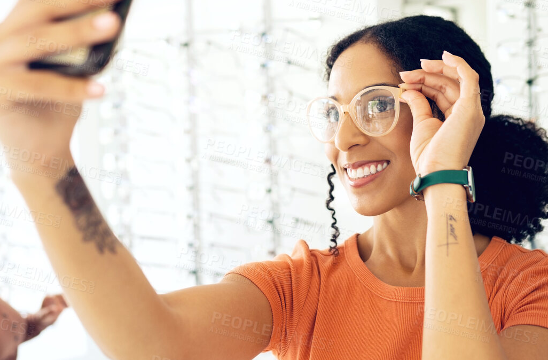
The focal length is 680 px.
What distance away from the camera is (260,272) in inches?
49.0

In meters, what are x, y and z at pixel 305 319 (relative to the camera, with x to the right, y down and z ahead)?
(0.06, 0.26, 1.27)

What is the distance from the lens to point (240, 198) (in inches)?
138

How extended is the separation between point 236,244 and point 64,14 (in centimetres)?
296

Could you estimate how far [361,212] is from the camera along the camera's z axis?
129 centimetres

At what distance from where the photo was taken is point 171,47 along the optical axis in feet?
12.1

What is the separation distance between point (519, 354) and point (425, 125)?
15.6 inches

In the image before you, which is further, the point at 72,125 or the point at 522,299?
the point at 522,299

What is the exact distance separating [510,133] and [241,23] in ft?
5.18

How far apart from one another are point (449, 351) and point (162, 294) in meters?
0.43

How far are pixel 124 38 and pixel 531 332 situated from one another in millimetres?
3226

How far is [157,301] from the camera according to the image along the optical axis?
934mm

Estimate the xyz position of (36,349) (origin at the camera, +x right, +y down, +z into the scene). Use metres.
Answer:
(-1.40, 1.00, 4.00)

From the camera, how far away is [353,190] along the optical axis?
1.29 meters

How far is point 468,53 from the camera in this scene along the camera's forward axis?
4.52 ft

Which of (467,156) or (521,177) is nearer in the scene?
(467,156)

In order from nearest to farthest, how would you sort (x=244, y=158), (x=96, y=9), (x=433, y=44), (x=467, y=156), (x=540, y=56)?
1. (x=96, y=9)
2. (x=467, y=156)
3. (x=433, y=44)
4. (x=540, y=56)
5. (x=244, y=158)

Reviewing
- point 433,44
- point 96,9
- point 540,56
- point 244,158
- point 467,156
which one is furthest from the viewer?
point 244,158

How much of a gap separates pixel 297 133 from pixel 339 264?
186cm

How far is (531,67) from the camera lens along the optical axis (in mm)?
2234

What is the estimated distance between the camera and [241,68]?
3.26 metres

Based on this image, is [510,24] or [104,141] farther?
[104,141]

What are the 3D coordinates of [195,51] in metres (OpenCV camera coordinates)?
(-0.36, -0.59, 3.10)
